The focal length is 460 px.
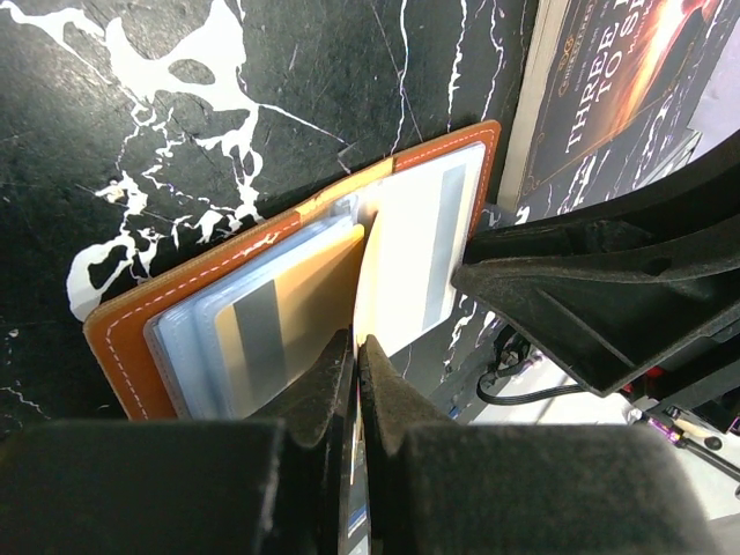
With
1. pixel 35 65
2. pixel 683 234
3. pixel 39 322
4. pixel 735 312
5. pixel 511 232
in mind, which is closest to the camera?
pixel 35 65

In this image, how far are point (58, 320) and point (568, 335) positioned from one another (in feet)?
0.607

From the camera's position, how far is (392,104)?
13.8 centimetres

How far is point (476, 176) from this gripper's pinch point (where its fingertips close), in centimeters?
8.2

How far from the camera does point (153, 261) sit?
106mm

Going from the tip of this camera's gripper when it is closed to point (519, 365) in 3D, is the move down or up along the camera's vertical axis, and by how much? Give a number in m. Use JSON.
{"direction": "down", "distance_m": 0.050}

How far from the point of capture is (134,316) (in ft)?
0.327

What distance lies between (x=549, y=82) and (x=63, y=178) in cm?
17.5

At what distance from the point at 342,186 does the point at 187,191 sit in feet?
0.155

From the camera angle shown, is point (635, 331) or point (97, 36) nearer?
point (97, 36)

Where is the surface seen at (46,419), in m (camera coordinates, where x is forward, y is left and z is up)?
(0.107, 0.075, -0.033)

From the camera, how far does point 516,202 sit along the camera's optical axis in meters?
0.219

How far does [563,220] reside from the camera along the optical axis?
197mm

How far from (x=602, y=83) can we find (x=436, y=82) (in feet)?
0.415

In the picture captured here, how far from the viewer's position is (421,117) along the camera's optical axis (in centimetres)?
15.0

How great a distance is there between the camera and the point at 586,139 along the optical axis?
0.245 metres

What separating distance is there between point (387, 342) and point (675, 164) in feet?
1.671

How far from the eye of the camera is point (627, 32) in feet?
0.688

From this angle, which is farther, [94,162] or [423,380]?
[423,380]

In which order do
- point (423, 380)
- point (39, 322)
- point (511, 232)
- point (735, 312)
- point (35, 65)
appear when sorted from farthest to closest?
point (423, 380) > point (511, 232) > point (735, 312) > point (39, 322) > point (35, 65)

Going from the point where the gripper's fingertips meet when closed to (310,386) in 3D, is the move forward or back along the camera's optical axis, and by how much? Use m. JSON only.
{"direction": "back", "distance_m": 0.055}

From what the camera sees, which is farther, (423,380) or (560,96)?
(423,380)

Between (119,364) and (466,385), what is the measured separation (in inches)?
11.59

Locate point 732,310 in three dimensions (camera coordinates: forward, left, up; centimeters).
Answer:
(14.4, -11.9, -1.0)

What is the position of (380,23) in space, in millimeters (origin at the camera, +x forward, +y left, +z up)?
(119, -5, 68)

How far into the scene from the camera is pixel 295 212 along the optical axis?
12.3 cm

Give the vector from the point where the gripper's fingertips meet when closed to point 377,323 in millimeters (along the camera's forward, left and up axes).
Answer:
(36, -8, 2)
